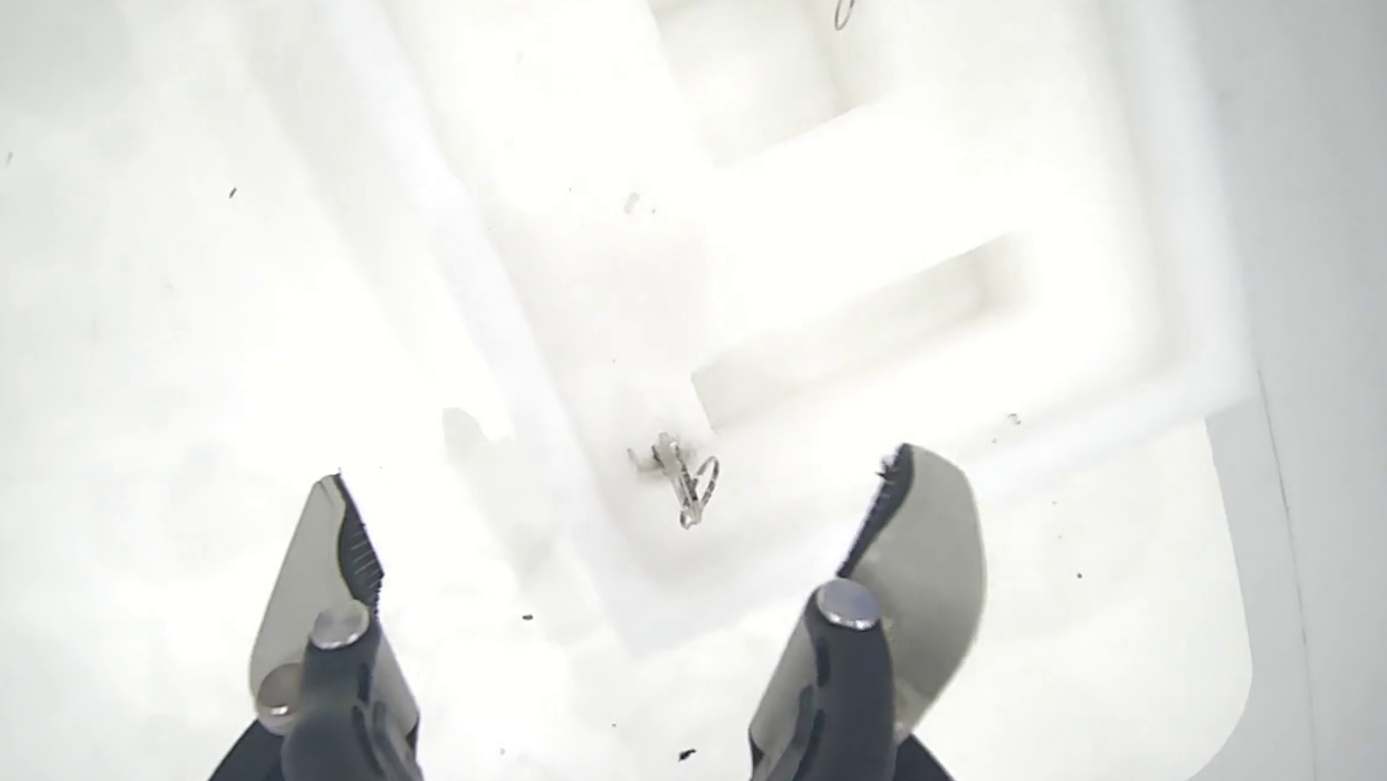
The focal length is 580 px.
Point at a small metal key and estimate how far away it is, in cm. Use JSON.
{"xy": [682, 474], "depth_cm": 16.8}
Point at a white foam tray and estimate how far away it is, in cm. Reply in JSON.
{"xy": [1060, 89], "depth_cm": 14.4}
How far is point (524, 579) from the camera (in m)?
0.213
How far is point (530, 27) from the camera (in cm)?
13.8
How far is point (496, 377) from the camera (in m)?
0.194
